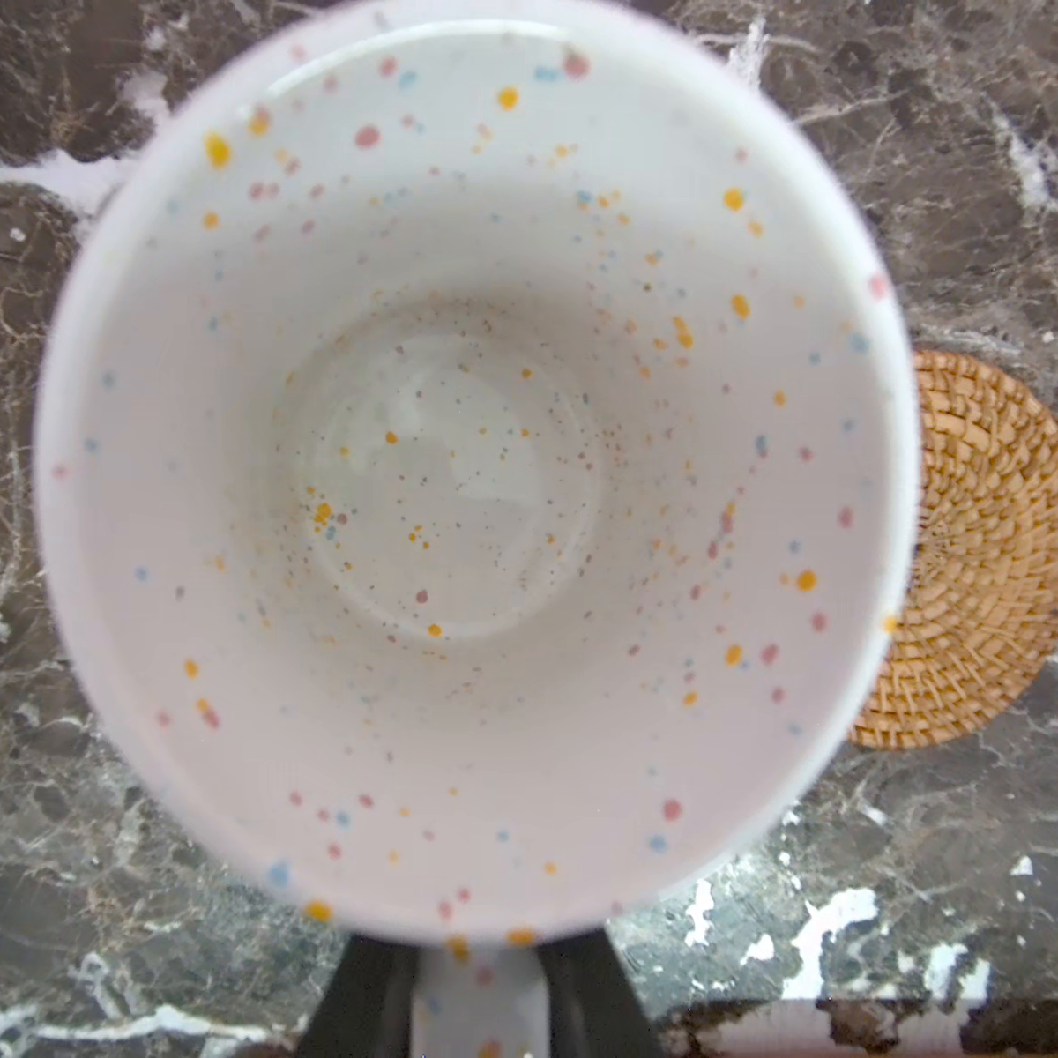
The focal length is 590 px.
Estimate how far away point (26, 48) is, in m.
0.146
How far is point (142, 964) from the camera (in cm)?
17.4
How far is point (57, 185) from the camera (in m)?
0.150
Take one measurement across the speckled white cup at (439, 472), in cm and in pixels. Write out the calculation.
Actual size ≈ 8.8 cm
Edges: (35, 472), (917, 472)
Size in pixels = 917 - 35 = 882 px
